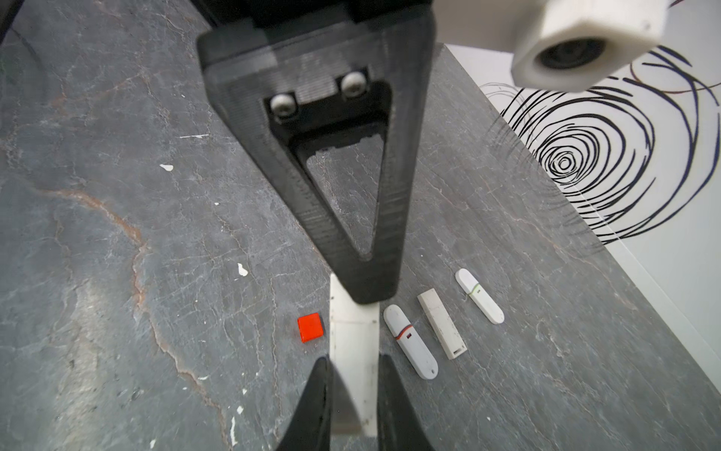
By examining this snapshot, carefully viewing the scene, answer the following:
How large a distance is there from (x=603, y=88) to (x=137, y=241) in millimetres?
658

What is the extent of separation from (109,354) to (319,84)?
0.647ft

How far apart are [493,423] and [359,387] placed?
0.186 metres

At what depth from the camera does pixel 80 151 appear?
0.211 m

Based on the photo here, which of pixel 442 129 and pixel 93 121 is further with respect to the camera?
pixel 442 129

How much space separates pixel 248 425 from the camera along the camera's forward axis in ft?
0.517

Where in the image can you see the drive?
(409, 341)

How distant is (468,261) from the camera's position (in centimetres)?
28.7

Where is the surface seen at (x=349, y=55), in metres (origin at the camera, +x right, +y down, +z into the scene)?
(-0.001, -0.042, 0.068)

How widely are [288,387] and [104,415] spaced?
3.95 inches

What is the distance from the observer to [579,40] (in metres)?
0.083

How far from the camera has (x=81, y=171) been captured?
0.666ft

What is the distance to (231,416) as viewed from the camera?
0.157 m

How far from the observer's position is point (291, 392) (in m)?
0.173

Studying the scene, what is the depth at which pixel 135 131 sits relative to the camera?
0.777 feet

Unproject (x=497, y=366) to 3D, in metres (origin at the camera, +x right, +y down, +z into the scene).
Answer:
(0.133, 0.122, 0.232)

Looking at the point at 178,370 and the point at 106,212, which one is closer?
the point at 178,370

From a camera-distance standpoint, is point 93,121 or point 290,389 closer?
point 290,389
